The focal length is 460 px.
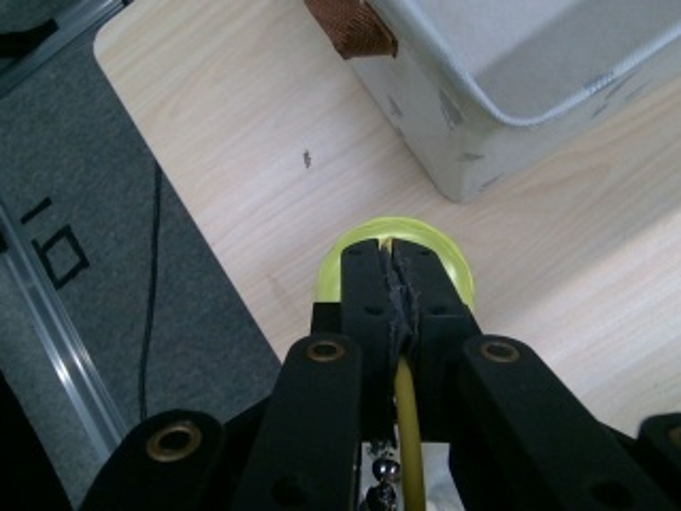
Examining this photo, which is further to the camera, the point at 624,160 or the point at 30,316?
the point at 30,316

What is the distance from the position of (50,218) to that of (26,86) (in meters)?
0.352

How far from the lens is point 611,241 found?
1.143 feet

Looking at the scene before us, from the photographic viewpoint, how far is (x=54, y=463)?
1110mm

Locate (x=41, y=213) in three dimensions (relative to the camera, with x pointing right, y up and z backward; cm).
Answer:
(-74.6, 10.4, -115.3)

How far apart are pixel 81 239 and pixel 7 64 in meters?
0.503

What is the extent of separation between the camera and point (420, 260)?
0.397 feet

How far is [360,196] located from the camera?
382mm

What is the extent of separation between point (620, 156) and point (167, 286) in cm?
97.2

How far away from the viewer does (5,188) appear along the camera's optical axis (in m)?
1.175

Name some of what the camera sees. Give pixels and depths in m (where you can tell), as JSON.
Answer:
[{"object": "yellow stem", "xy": [407, 409], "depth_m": 0.080}, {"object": "disc", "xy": [447, 254]}]

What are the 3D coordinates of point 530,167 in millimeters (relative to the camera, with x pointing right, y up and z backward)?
(150, 69, -360)

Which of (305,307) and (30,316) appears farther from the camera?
(30,316)

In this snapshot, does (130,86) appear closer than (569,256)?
No

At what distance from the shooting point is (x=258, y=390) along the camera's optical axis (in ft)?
3.387

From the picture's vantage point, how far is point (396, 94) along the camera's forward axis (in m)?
0.290

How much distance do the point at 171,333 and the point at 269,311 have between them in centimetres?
77.5

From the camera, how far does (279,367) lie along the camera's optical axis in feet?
3.367
